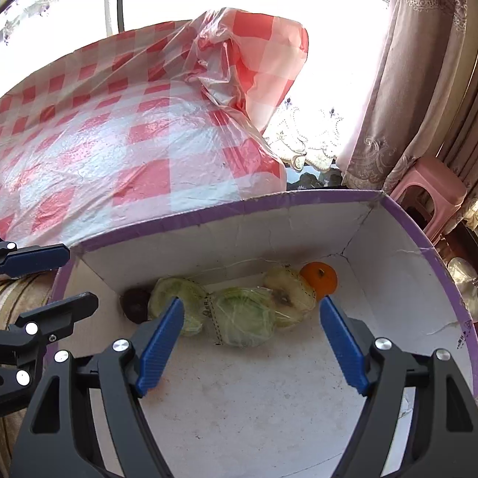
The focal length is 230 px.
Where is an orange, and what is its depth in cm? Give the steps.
Location: (320, 274)
Edges: (310, 262), (331, 293)
Span in pixels = √((331 − 310)² + (293 − 262)²) = 37 px
Actual span ≈ 4.1 cm
Depth = focal length × actual span ÷ span in pixels = 230 × 4.1 ÷ 37 = 25.5 cm
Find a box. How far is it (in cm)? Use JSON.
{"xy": [275, 409], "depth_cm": 18.1}
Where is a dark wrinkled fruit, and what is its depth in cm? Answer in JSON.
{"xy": [134, 301], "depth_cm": 21.2}
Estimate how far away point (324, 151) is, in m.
1.034
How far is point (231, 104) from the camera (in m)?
0.261
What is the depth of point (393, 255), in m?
0.208
